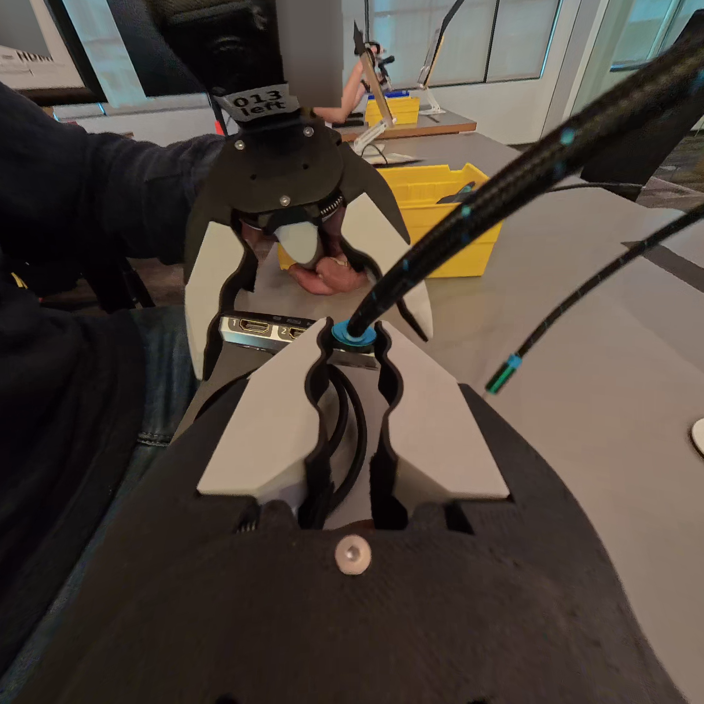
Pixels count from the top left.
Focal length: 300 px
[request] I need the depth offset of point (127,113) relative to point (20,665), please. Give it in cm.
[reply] 367.5 cm
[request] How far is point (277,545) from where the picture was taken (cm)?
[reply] 5.1 cm
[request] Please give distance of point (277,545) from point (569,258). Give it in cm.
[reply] 54.6 cm
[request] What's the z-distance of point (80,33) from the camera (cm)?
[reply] 343.9 cm
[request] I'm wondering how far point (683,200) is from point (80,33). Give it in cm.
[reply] 644.8 cm
